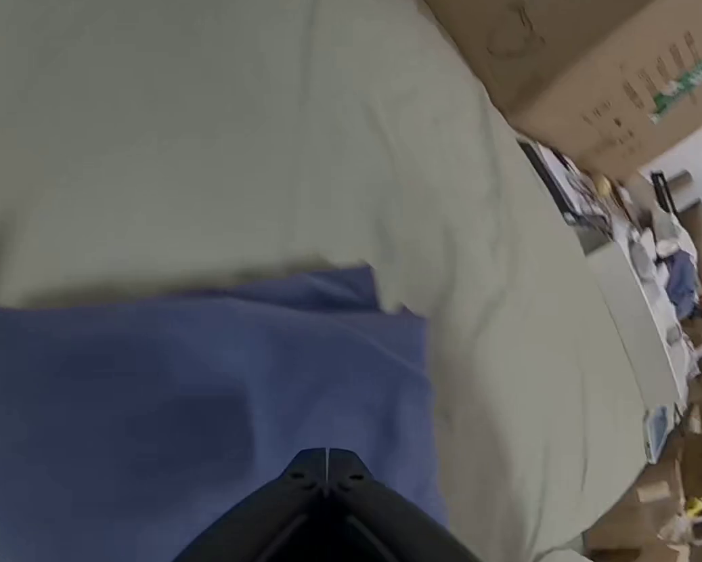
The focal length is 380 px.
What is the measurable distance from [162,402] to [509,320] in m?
0.303

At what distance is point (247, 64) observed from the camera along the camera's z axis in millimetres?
303

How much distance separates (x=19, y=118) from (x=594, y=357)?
24.32 inches

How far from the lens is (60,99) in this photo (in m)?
0.193

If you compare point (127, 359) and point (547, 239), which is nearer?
point (127, 359)

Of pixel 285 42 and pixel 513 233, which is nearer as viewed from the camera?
pixel 285 42

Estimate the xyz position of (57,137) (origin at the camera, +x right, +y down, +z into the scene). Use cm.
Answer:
(-18.2, -9.2, 18.3)

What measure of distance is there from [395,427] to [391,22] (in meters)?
0.612

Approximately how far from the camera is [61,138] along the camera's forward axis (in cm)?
18.4

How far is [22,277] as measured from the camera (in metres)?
0.146

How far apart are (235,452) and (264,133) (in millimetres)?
224

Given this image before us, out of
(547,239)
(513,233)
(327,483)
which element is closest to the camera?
(327,483)

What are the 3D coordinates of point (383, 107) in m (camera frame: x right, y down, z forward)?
(0.036, -0.184, 0.383)

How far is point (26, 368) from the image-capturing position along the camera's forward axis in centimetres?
12.7

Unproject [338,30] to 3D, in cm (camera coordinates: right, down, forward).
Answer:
(-1.2, -31.9, 42.5)

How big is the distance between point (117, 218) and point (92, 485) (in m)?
0.140

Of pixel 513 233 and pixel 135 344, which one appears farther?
pixel 513 233

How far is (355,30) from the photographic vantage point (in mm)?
452

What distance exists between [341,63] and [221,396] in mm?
371

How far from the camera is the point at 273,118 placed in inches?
11.30

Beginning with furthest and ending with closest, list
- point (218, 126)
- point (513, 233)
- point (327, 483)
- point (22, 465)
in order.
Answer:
point (513, 233), point (218, 126), point (22, 465), point (327, 483)

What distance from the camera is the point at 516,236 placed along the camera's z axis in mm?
421

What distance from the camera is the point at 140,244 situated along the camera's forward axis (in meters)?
0.189
